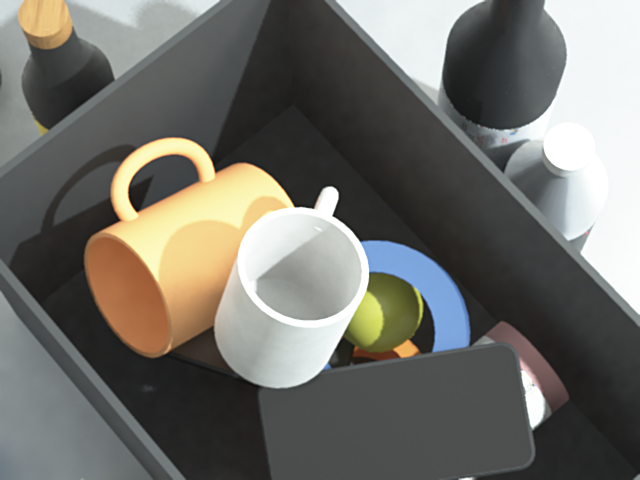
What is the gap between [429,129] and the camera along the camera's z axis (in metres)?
0.971

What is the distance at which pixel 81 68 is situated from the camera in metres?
1.007

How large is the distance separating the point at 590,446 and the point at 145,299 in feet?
1.072

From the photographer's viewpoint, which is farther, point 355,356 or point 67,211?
point 355,356

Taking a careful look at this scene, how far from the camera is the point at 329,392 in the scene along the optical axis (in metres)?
0.967

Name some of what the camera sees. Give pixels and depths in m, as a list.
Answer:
- phone (402,419): 0.962 m

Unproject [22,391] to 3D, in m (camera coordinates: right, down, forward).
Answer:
(-0.209, 0.106, 1.117)

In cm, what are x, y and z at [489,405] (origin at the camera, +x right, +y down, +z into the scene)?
(10.2, 10.0, 95.8)

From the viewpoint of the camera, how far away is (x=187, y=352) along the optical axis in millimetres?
1033

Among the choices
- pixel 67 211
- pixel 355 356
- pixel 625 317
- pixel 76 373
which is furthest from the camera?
pixel 355 356

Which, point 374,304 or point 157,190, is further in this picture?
point 157,190

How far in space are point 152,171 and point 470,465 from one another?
306 millimetres

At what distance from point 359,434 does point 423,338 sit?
17.5 cm

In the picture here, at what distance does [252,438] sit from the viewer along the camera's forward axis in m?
1.102

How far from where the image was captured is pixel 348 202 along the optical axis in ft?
3.801

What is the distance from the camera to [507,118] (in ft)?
3.279

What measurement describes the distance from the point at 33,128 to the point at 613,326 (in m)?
0.476

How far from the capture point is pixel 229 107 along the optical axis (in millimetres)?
1101
